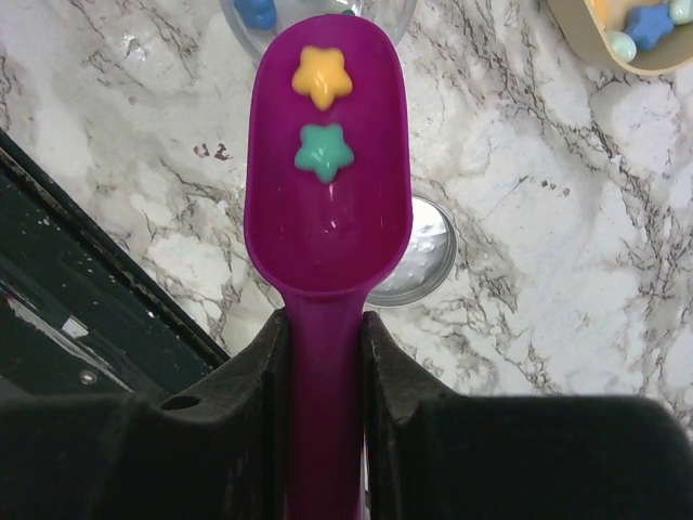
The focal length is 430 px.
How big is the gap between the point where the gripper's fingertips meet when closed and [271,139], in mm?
72

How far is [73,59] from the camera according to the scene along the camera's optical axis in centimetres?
22.2

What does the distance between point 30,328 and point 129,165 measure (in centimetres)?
14.6

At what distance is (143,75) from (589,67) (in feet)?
0.85

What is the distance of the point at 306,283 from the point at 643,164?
276 mm

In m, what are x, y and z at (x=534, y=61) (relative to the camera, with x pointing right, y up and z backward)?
(0.109, 0.119, -0.249)

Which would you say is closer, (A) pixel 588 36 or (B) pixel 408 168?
(B) pixel 408 168

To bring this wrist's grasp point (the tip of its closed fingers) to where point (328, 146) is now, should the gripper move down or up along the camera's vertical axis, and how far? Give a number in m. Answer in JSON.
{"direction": "up", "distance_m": 0.063}

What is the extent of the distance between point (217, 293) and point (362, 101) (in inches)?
7.37

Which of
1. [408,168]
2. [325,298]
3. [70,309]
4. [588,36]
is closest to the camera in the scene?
[325,298]

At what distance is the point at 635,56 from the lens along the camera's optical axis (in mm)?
233

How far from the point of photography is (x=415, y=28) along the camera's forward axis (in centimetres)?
23.3

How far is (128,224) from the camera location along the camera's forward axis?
0.882 feet

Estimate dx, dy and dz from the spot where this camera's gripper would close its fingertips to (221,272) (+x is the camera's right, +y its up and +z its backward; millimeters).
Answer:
(-83, 13, -144)

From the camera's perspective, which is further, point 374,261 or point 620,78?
point 620,78

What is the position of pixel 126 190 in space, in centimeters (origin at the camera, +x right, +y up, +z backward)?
(-13.7, 4.5, -25.8)

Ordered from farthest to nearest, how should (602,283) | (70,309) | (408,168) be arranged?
1. (602,283)
2. (70,309)
3. (408,168)

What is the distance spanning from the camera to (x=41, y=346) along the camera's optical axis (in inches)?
11.91

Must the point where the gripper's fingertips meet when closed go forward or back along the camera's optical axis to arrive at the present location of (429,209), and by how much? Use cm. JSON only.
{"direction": "forward", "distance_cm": 13.6}

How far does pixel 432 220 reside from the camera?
11.41 inches

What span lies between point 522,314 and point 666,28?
20.6cm

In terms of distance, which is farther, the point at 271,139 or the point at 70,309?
the point at 70,309

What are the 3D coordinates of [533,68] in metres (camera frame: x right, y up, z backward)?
(0.109, 0.116, -0.251)

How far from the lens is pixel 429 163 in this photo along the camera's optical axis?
0.27 m

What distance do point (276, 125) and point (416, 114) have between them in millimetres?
121

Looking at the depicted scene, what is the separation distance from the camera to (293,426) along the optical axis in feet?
0.40

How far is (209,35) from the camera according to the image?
224 mm
